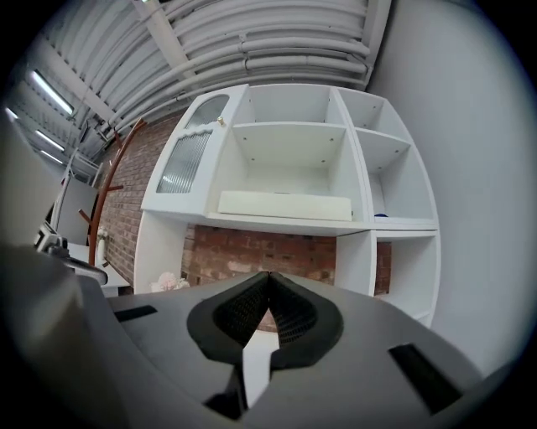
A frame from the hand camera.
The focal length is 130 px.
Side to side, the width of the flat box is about 57 mm.
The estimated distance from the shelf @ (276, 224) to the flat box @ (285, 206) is 45 mm.
